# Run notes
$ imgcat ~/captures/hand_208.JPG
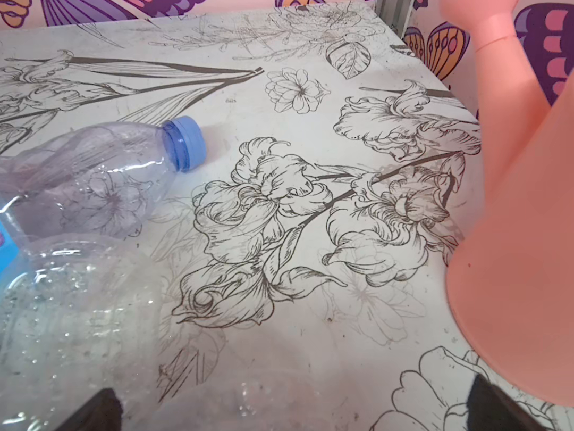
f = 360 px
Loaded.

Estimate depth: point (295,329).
7.4 in
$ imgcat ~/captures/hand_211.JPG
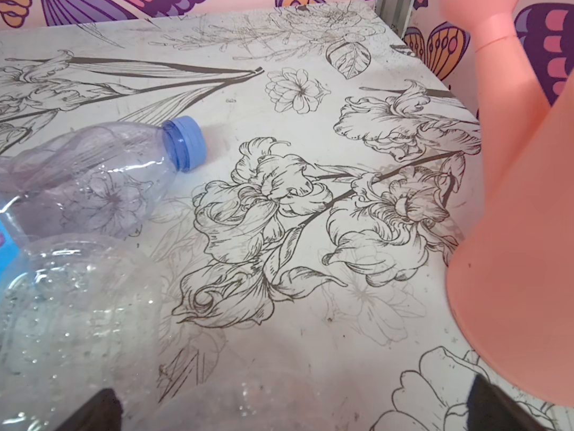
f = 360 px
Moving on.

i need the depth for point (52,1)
14.1 in
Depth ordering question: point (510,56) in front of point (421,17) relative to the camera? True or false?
true
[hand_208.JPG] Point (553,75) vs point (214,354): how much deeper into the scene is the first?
4.1 in
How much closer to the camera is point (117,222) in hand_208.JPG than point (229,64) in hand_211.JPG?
4.5 in
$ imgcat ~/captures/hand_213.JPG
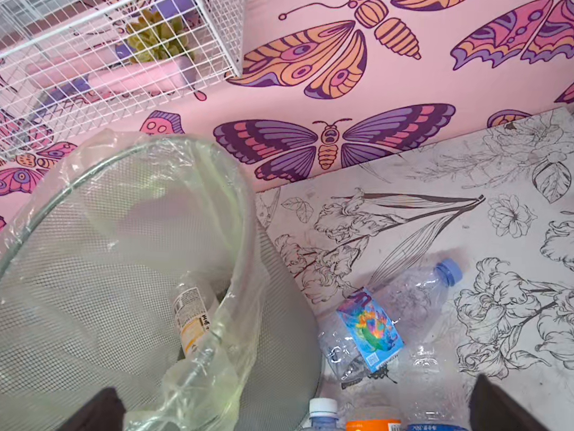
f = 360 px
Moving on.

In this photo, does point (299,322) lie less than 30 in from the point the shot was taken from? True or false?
true
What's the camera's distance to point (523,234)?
18.3 in
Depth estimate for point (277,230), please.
24.1 in
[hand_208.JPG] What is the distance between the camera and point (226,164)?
10.2 in
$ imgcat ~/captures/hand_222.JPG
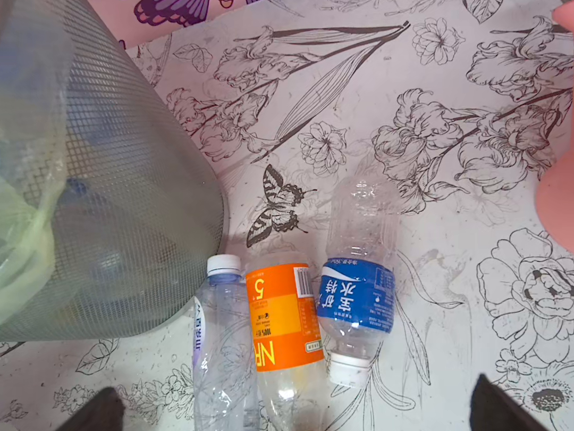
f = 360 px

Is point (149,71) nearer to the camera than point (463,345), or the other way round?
point (463,345)
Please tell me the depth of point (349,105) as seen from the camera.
16.2 in
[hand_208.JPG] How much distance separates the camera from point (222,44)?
14.1 in
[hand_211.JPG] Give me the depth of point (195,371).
6.9 in
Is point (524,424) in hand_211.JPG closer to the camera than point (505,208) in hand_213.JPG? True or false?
true
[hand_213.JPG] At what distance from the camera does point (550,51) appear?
18.9 in
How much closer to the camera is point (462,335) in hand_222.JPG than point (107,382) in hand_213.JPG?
3.1 in
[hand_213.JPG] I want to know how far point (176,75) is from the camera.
11.8 in
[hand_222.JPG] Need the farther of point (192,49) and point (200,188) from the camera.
point (192,49)
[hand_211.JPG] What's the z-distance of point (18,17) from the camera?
14.2 in
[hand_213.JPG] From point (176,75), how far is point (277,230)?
13.7 in
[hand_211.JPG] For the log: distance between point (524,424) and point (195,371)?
5.5 in
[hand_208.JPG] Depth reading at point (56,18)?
14.5 in
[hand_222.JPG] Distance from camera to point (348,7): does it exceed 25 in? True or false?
false
